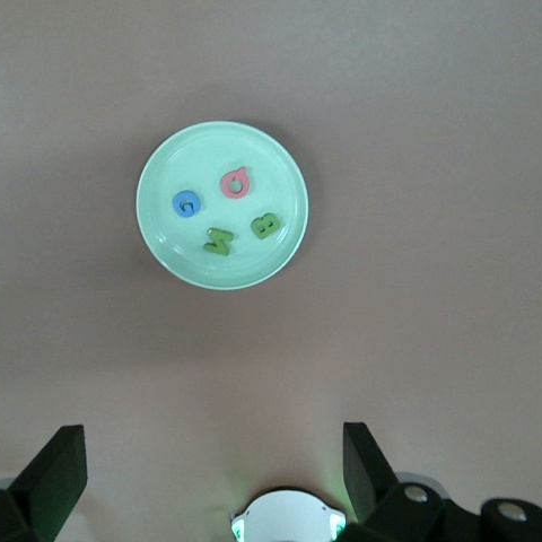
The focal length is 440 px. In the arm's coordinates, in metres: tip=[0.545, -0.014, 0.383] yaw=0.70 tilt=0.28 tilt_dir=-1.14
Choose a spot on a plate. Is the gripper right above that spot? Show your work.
Plate: pixel (221, 203)
Where the gripper would land: (255, 200)
Offset right in the picture ≈ -0.039 m
Offset up in the picture ≈ -0.004 m
Picture right, in the arm's axes = (cos(yaw), sin(yaw)) = (cos(0.70), sin(0.70)) = (0.765, 0.644)
Picture up, in the arm's axes = (-sin(yaw), cos(yaw)) = (-0.644, 0.765)
Move = offset right × picture right + offset up × picture up = -0.039 × (0.765, 0.644) + (-0.004) × (-0.644, 0.765) = (-0.027, -0.028) m
Target = tip + move = (0.545, -0.014) + (-0.027, -0.028) = (0.518, -0.042) m
Distance to move = √((-0.027)² + (-0.028)²) = 0.039 m
Lined up (within 0.02 m)? 0.039 ≥ 0.02, so no
